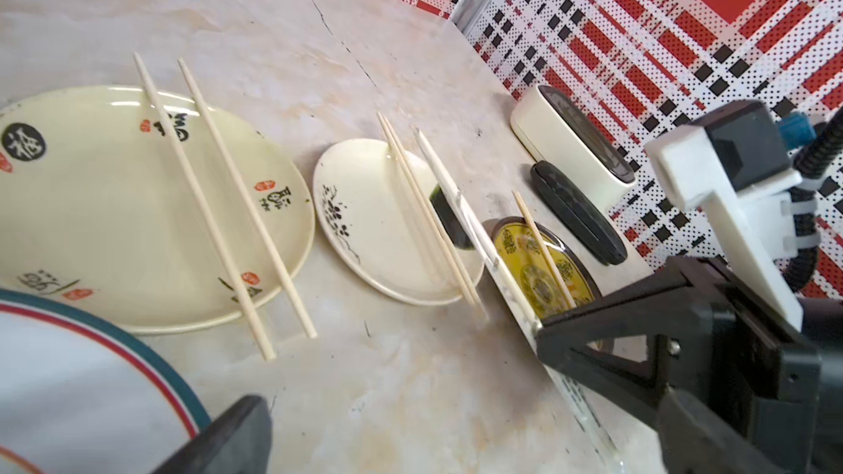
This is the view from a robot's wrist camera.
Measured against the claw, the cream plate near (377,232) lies left.
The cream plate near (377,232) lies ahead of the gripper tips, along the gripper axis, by 19.8 cm.
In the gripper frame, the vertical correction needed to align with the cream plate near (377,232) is 8.1 cm down.
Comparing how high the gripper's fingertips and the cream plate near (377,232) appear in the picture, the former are lower.
